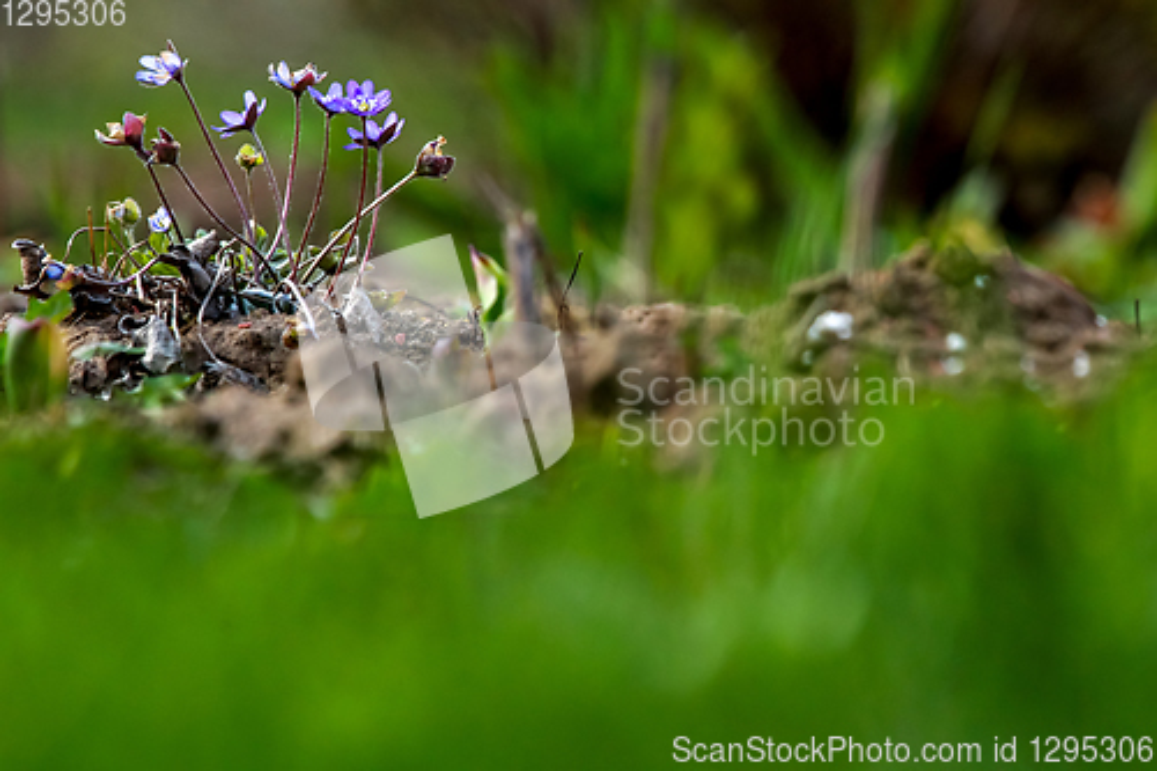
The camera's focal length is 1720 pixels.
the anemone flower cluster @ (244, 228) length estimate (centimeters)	15.5
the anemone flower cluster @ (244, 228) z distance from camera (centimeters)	79.7
